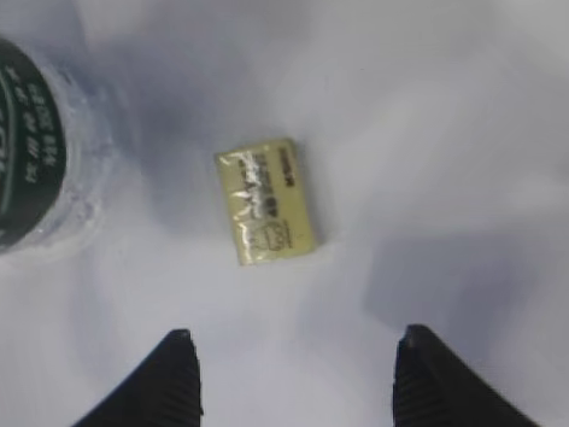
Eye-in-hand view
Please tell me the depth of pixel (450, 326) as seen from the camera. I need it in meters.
about 0.17 m
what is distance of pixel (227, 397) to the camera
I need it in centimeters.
about 18 cm
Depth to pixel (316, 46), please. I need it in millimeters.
about 167 mm
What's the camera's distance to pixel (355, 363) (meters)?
about 0.17 m
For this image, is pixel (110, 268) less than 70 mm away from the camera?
no
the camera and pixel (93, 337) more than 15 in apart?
no
